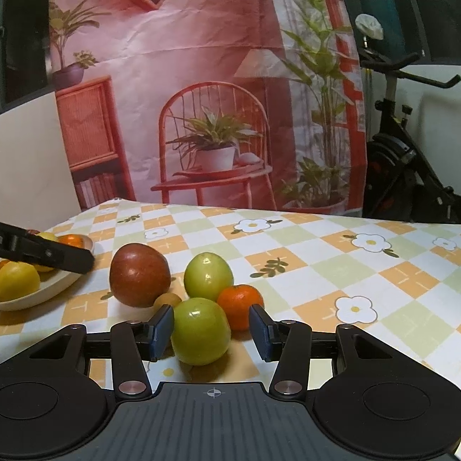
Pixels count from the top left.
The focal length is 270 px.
Prompt: Order the yellow lemon at pixel [17, 281] and the glossy green round fruit at pixel [202, 332] by distance to the camera: which is closest?
a: the yellow lemon b: the glossy green round fruit
Response: b

Prompt: Jaw opening for the dark reddish-brown fruit at pixel [139, 276]?
a: 5.7 centimeters b: 2.5 centimeters c: 1.7 centimeters d: 3.8 centimeters
Response: a

Prompt: I'd like to know which is nearer the camera: the dark reddish-brown fruit at pixel [139, 276] or the exercise bike.
a: the exercise bike b: the dark reddish-brown fruit
Response: b

